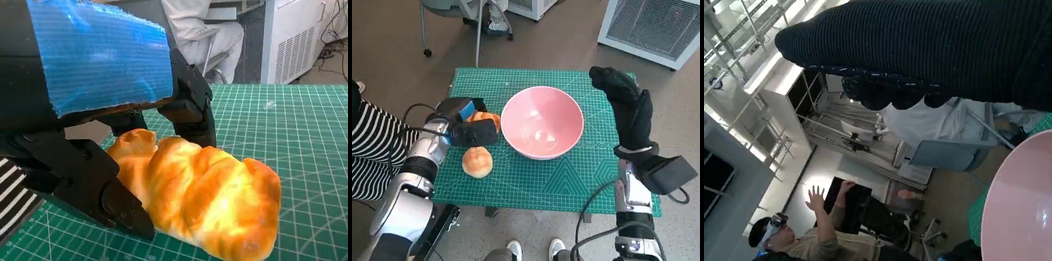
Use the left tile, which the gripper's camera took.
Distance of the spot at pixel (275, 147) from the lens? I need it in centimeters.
20.5 cm from the camera.
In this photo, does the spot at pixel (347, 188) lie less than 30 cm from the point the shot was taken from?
yes
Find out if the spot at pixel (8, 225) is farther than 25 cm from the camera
no
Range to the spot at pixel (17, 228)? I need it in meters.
The spot at pixel (17, 228) sits about 0.170 m away.
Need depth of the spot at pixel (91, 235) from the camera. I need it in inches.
Maybe 6.2 in.
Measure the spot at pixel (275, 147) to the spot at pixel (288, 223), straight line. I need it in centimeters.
It's about 8.0 cm.
